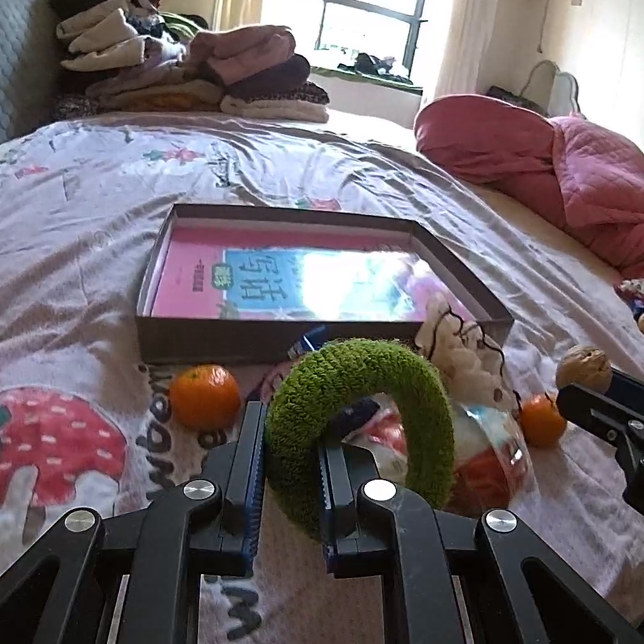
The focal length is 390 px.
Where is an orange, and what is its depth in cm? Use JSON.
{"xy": [203, 394], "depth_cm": 20.6}
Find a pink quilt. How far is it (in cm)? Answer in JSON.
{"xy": [573, 170], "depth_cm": 69.2}
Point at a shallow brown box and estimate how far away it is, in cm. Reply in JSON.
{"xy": [171, 337], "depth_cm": 25.1}
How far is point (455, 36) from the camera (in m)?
2.308
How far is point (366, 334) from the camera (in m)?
0.274
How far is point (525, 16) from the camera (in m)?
2.192
